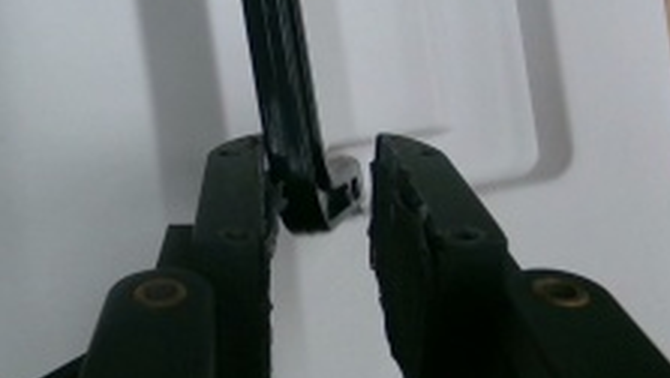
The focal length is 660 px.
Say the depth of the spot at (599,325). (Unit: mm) Roughly 69 mm
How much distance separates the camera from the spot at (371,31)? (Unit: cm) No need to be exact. Roughly 15 cm
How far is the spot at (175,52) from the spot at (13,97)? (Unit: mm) Roughly 34 mm
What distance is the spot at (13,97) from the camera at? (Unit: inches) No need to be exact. Roughly 5 in
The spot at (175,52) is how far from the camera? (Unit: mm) Roughly 132 mm
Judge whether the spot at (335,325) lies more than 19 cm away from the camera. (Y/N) N
